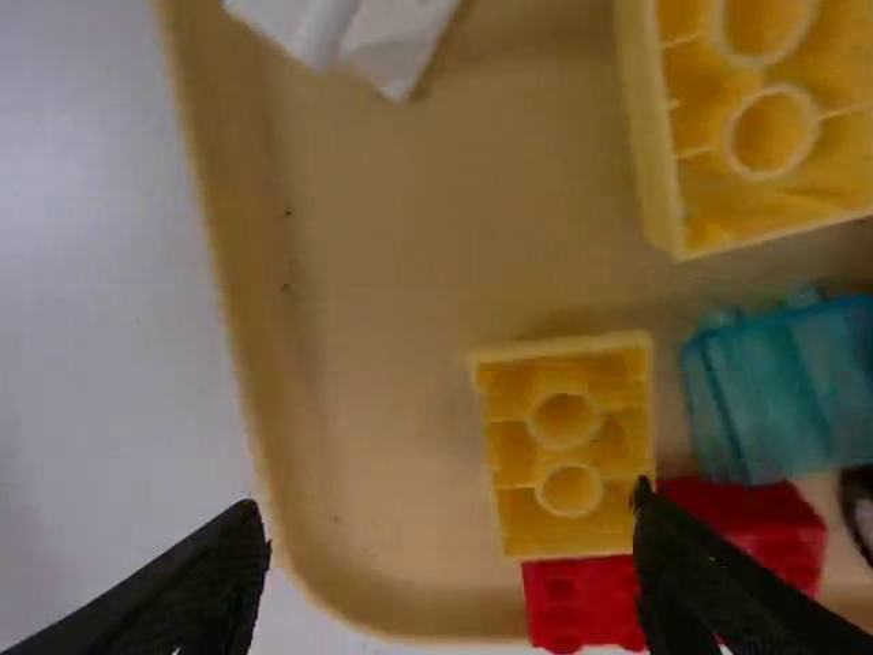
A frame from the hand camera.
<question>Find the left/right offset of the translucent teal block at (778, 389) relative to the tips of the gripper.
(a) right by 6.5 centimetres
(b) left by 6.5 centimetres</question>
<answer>a</answer>
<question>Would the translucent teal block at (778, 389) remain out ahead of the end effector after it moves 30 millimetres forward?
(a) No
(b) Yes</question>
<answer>a</answer>
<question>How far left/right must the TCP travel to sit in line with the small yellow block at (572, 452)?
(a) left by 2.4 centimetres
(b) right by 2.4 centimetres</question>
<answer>b</answer>
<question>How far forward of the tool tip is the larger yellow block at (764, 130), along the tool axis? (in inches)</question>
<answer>0.6 inches</answer>
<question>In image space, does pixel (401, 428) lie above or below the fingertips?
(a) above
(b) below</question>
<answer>a</answer>
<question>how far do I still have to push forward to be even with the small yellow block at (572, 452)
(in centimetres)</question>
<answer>1.4 centimetres</answer>
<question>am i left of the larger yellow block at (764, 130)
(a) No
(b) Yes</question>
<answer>b</answer>
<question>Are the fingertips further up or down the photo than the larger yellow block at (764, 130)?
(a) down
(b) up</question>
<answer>a</answer>
